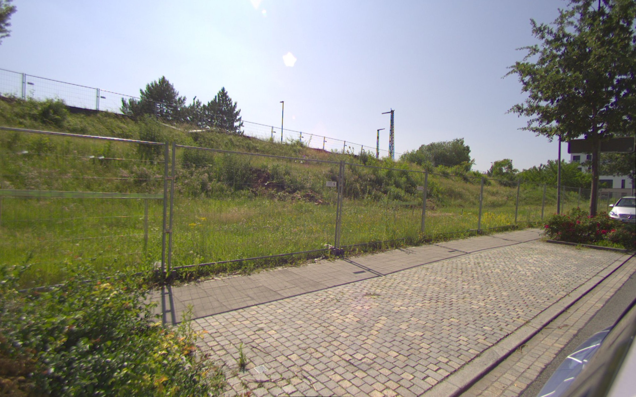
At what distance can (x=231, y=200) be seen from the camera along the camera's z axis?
13690 millimetres

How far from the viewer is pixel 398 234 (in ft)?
28.9

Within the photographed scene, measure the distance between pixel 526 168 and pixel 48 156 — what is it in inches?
3490

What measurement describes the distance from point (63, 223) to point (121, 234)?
1359 millimetres

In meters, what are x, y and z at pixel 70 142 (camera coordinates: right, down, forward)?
(-9.61, -1.99, 12.97)

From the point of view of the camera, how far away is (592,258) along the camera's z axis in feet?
25.6

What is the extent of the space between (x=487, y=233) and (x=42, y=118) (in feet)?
72.3

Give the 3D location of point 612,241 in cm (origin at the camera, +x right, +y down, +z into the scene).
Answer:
(865, 131, 952)

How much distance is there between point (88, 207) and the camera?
8254mm

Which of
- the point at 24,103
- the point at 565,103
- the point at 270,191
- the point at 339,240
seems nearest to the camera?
the point at 339,240

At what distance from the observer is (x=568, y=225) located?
33.8 feet

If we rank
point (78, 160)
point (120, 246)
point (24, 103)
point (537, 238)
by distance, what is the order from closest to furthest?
point (120, 246) < point (537, 238) < point (78, 160) < point (24, 103)

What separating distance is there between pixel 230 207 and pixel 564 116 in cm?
1180

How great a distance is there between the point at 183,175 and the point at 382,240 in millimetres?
9921

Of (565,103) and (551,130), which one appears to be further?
(551,130)

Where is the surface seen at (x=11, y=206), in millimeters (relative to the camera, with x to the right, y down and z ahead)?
(-6705, 256, 7285)

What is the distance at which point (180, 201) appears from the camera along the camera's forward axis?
1202cm

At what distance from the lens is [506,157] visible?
78.3 meters

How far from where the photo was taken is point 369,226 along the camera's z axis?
9635mm

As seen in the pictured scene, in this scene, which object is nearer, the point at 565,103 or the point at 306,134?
the point at 565,103

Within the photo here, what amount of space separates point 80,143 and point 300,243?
1208cm

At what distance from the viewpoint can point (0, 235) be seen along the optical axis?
17.5 feet

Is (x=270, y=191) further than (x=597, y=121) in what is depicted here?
Yes
